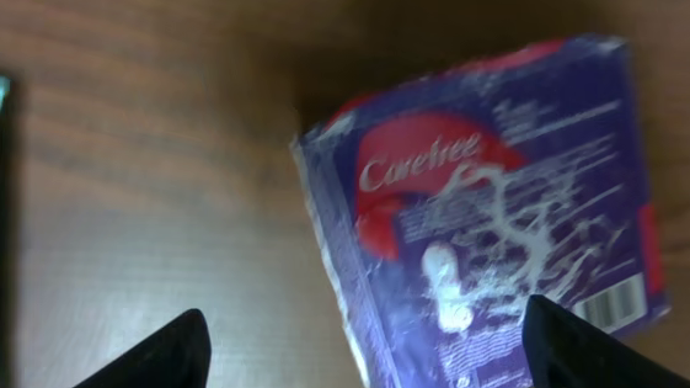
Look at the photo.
Tell me if the spot at pixel (142, 230) is beyond 0.08 m from the camera. True or false?
=> true
Tell me if the spot at pixel (176, 192) is beyond 0.1 m from the camera. True or false?
=> true
Tell me if the spot at pixel (181, 42) is beyond 0.1 m from the camera. True or false?
=> true
Tell me if the spot at pixel (135, 132) is beyond 0.37 m from the camera. True or false?
=> false
Tell me if the spot at pixel (135, 113) is beyond 0.3 m from the camera. True or false?
=> false
Tell me if the spot at pixel (70, 14) is beyond 0.3 m from the camera. True or false?
=> false
distance from camera to the spot at pixel (129, 311)? In m, please.
=> 0.166
From the spot at pixel (135, 132), how far is the spot at pixel (176, 192)? In m, please.
=> 0.028
